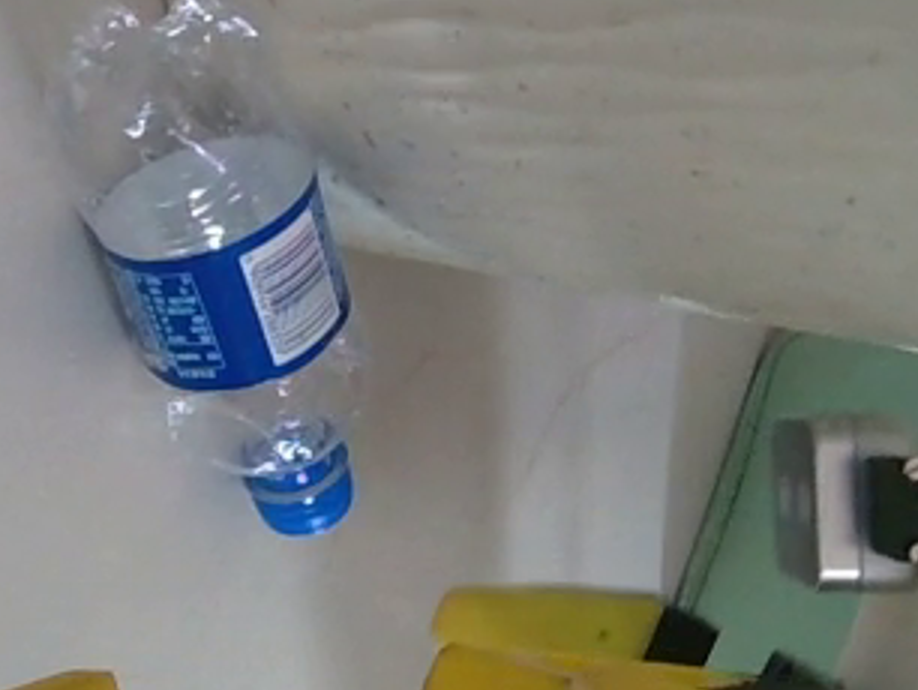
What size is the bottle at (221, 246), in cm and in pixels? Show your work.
Actual size ≈ 15.7 cm
Opposite edges: (127, 11), (333, 526)
Size in pixels = √((333 - 127)² + (526 - 11)²) = 555 px
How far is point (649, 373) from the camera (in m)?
0.613
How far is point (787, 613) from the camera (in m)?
0.641
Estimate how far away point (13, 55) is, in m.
0.282
